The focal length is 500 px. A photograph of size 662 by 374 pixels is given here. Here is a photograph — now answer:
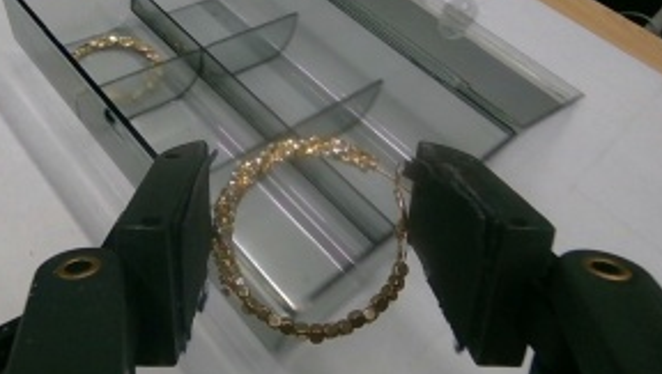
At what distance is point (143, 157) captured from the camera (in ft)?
0.509

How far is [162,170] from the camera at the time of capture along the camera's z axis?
8.8cm

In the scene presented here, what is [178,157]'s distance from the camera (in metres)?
0.094

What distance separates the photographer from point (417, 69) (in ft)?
0.709

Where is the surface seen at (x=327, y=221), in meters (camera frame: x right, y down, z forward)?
(-0.002, 0.014, 0.204)

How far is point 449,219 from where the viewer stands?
0.091m

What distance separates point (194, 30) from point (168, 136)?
0.259ft

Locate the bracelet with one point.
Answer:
[309, 237]

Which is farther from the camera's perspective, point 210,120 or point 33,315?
point 210,120

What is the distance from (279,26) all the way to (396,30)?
9.1 centimetres

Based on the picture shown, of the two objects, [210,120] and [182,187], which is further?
[210,120]

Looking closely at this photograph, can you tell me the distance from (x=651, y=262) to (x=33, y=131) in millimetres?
277

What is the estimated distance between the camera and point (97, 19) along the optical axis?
23.3 cm

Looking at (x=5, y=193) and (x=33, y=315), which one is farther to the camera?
(x=5, y=193)

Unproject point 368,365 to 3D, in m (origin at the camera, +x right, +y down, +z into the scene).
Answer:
(0.012, 0.061, 0.176)

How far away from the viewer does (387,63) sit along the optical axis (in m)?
0.225

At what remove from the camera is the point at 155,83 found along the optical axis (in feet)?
0.718

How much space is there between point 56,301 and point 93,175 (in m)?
0.147
